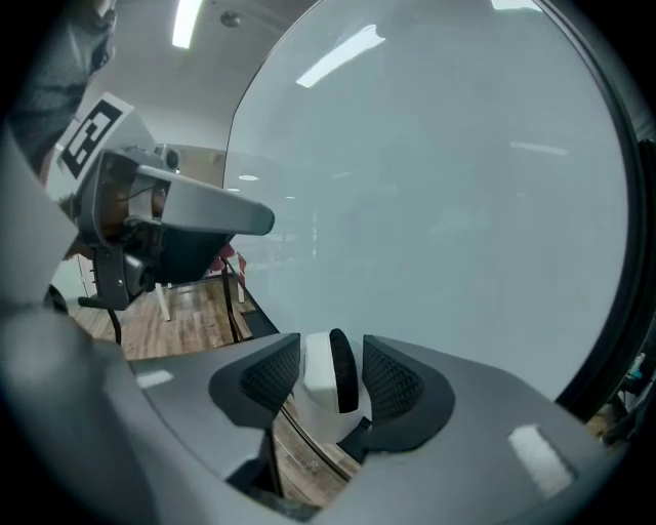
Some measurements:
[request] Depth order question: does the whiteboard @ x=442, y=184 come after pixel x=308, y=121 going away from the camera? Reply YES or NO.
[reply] NO
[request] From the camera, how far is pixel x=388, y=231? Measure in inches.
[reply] approximately 4.4in
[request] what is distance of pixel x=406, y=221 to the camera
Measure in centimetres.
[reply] approximately 10.2cm
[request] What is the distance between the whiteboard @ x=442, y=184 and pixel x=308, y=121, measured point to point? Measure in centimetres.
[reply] approximately 19.2cm
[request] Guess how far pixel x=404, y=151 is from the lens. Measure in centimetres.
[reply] approximately 9.3cm
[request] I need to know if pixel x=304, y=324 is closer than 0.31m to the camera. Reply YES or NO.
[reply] YES
